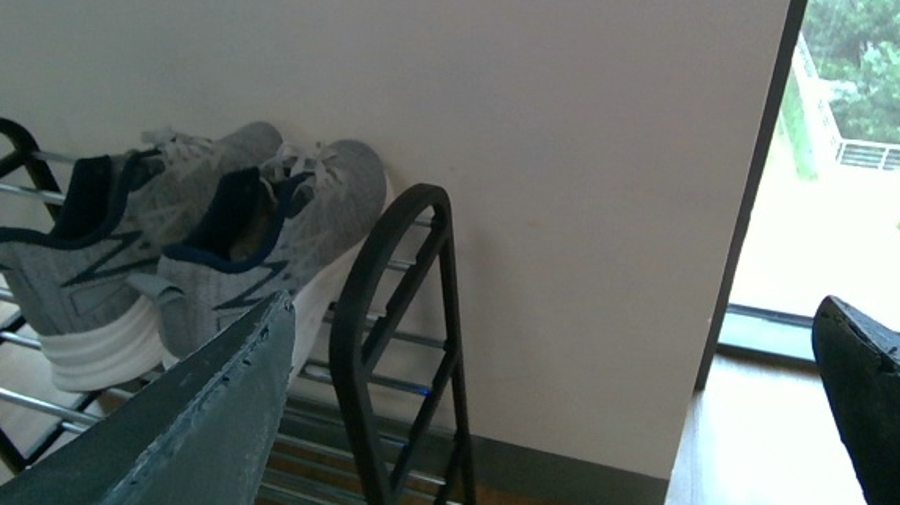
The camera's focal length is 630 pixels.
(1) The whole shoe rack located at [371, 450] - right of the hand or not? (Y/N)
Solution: N
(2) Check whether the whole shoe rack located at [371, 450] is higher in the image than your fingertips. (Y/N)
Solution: N
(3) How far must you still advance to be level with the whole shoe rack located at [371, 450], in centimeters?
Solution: 17.3cm
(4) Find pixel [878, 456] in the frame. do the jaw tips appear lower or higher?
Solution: higher
